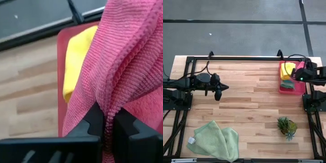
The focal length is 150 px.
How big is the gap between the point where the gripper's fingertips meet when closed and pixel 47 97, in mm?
273

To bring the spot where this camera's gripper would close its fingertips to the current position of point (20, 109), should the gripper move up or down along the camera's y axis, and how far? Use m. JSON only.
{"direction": "down", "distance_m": 0.051}

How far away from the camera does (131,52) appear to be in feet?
0.26

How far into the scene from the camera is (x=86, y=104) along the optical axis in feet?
0.36

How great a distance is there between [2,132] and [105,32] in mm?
381

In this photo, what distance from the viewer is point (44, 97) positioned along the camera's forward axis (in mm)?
364

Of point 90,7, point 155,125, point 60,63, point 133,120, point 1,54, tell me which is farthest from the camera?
point 1,54

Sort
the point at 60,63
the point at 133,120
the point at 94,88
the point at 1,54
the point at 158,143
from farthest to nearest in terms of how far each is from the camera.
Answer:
the point at 1,54, the point at 60,63, the point at 94,88, the point at 133,120, the point at 158,143

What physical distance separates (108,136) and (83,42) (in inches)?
8.82

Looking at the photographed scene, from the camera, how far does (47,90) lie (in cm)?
36.7

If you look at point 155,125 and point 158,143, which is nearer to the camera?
point 158,143

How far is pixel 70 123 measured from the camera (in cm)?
12.1

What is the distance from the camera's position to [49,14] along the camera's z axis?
0.43 metres

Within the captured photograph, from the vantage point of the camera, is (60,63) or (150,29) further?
(60,63)

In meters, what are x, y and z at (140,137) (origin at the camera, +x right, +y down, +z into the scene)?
(0.023, 0.022, 0.054)

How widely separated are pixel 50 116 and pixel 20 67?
0.17m

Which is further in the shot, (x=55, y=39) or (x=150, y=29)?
(x=55, y=39)

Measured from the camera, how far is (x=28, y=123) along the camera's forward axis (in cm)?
35.8

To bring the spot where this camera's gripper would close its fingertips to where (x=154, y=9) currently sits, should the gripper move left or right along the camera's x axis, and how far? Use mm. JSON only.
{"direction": "right", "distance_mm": 18}

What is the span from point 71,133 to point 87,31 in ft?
0.84

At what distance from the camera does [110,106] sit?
0.277 ft

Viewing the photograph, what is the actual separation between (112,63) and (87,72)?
0.109 ft

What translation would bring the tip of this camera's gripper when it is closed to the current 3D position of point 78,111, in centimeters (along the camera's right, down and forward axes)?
(-2.1, 0.5, 0.7)

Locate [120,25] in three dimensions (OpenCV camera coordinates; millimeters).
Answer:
(24, -34, 87)

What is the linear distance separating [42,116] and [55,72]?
0.11 metres

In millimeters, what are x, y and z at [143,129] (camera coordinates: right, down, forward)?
(27, 21, 62)

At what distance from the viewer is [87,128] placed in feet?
0.21
